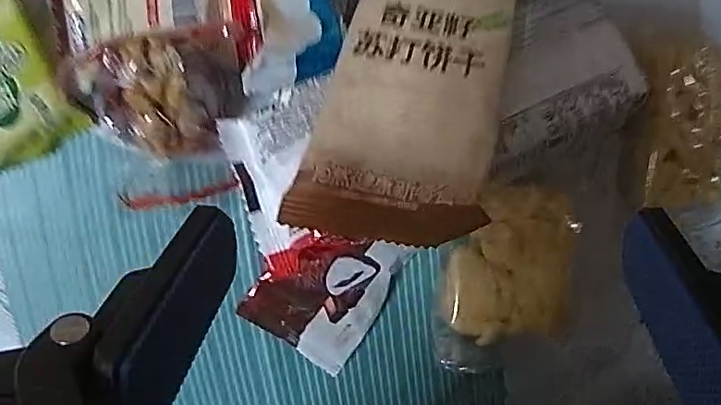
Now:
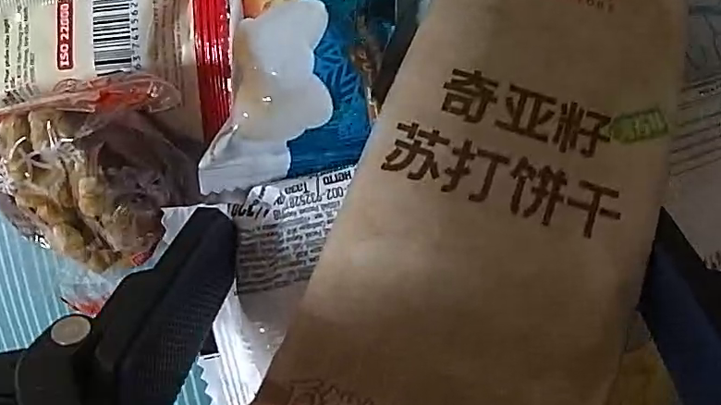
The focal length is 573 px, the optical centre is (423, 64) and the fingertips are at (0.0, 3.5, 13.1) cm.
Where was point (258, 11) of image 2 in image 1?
out of view
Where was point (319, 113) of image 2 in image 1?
[315, 34]
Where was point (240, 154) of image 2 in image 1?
[268, 66]
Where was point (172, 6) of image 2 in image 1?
out of view
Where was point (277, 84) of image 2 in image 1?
[290, 19]
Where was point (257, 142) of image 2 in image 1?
[278, 56]
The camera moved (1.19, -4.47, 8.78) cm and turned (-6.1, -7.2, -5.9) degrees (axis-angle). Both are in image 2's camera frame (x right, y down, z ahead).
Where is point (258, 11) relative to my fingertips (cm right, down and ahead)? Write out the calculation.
Match in image 1: out of view, so can't triangulate
Depth by eye ≈ 11.5 cm
Right of the camera = (x - centre x) × depth / focal length = (258 - 423) × 11.5 / 573 = -3.3 cm
Down from the camera = (y - centre y) × depth / focal length = (11 - 64) × 11.5 / 573 = -1.1 cm
From the fingertips = (right, down, depth) - fingertips = (-3.3, -1.1, 11.5) - (0.0, 3.5, 13.1) = (-3.3, -4.6, -1.6) cm
Between the fingers? no
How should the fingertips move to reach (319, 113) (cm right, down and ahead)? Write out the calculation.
Match in image 1: (315, 34)
Lens distortion: small
With the camera's turn undone = (315, 34) rotated by (6.1, 7.2, 5.9) degrees = (394, -34)
Parallax in y = -34 - 113 = -147 px
Pixels from centre = -34 - 64 = -98 px
Depth = (focal length × move down - pixels from centre × move ahead) / parallax = (573 × (-4.47) - (-98) × 8.78) / (-147) = (-2561.31 - (-860.44)) / (-147) = -1700.87 / (-147) = 11.6 cm
Right of the camera = (x - centre x) × depth / focal length = (319 - 423) × 11.6 / 573 = -2.1 cm
Down from the camera = (y - centre y) × depth / focal length = (113 - 64) × 11.6 / 573 = 1.0 cm
From the fingertips = (right, down, depth) - fingertips = (-2.1, 1.0, 11.6) - (0.0, 3.5, 13.1) = (-2.1, -2.5, -1.5) cm
Between the fingers? no
